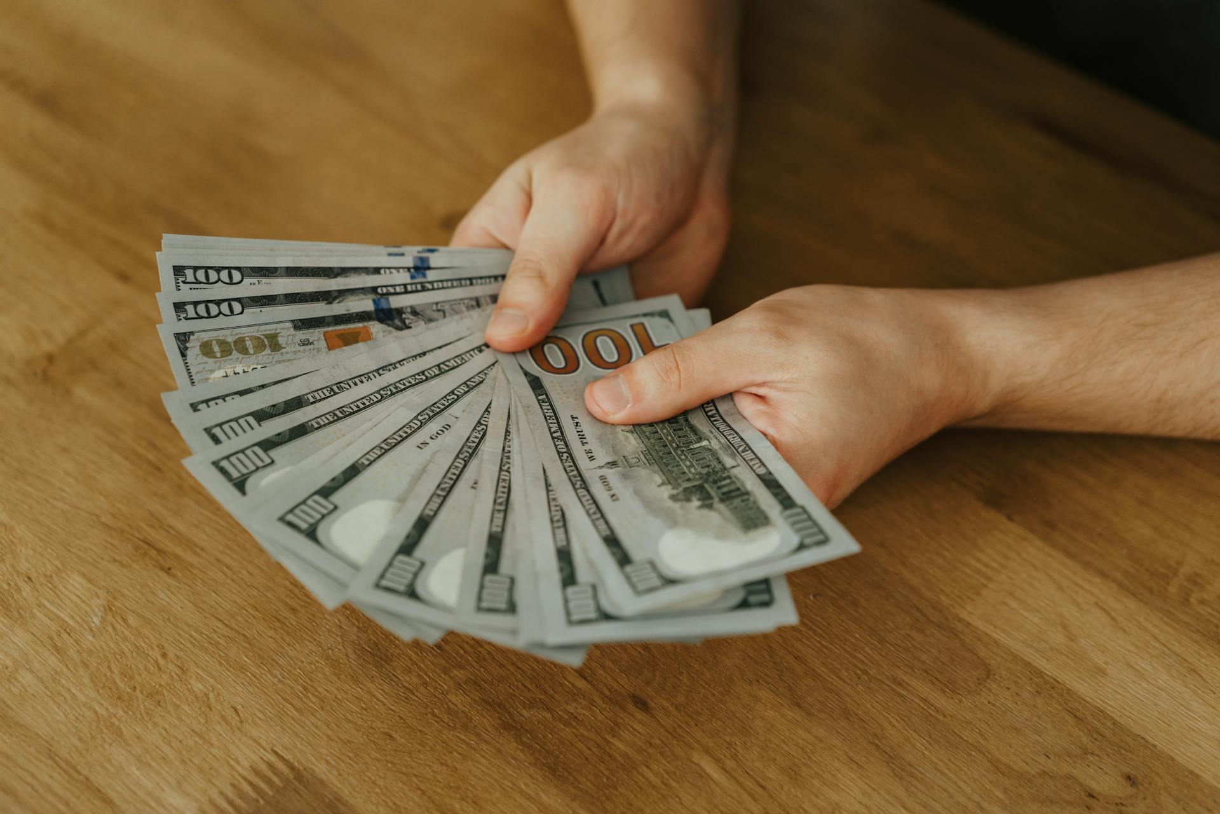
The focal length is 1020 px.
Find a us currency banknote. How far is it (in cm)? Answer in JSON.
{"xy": [664, 472], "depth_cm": 31.6}
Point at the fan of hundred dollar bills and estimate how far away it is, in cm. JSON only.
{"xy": [470, 449], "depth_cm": 32.0}
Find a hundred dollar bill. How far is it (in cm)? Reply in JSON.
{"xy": [365, 292], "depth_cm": 35.7}
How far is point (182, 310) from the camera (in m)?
0.32
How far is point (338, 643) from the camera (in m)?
0.30
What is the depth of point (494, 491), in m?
0.30
